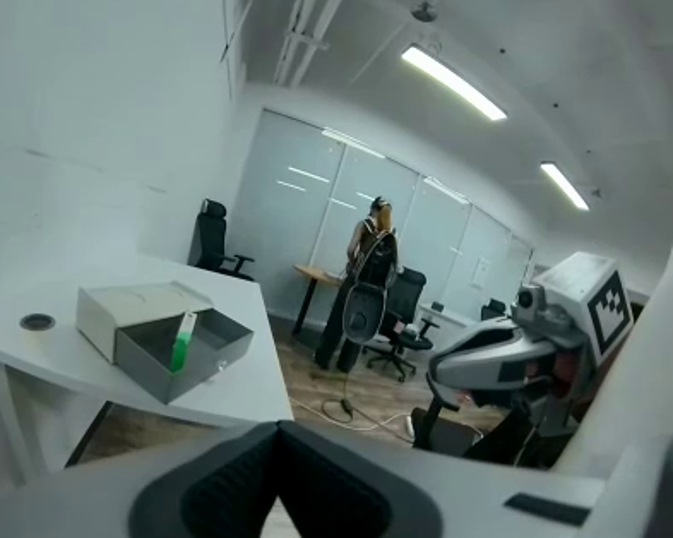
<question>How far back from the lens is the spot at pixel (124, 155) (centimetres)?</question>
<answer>Looks like 58.7 centimetres.</answer>
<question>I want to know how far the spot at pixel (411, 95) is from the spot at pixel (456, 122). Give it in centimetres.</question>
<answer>I get 75.2 centimetres.</answer>
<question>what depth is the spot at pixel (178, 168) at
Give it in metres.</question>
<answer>Close to 1.176 metres.</answer>
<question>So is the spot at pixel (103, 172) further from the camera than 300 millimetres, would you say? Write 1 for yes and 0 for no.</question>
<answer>1</answer>
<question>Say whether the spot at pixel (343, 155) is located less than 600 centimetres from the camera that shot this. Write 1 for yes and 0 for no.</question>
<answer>1</answer>
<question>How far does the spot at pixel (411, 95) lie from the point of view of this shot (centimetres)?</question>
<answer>I'd estimate 304.7 centimetres.</answer>
